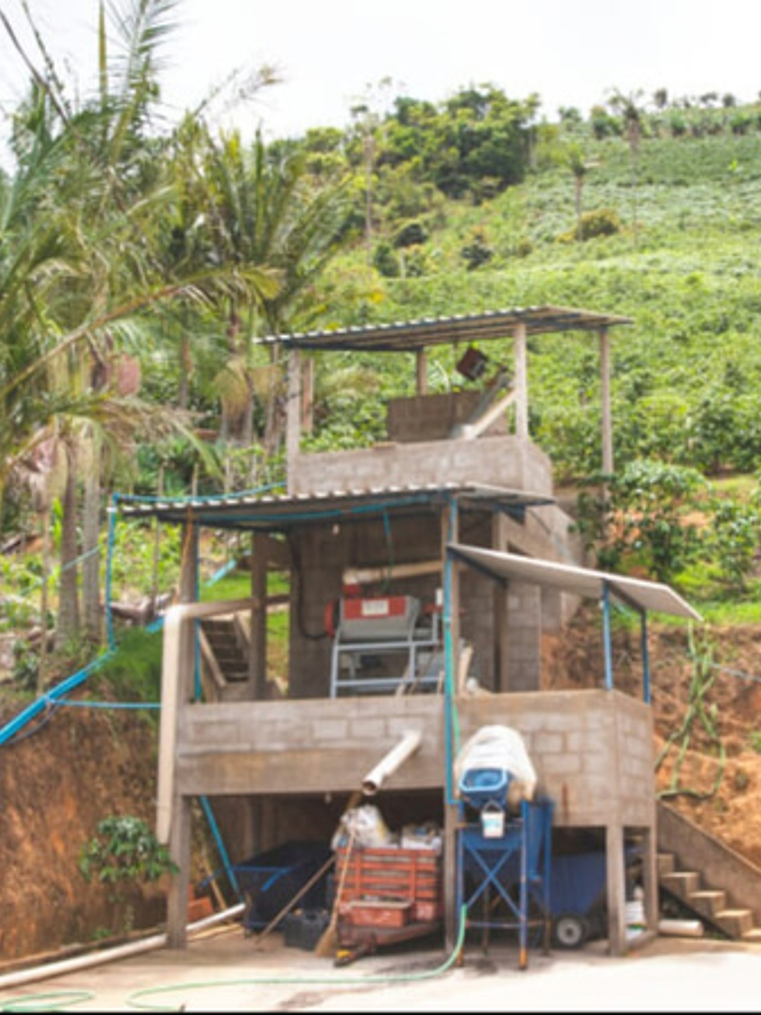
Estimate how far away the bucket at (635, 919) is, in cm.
1250.8
